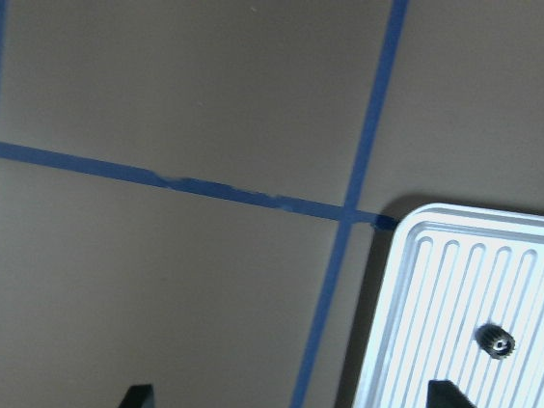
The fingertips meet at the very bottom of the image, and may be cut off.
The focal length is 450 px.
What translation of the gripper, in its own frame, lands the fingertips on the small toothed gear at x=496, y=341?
16.5cm right, 4.2cm down and 16.5cm forward
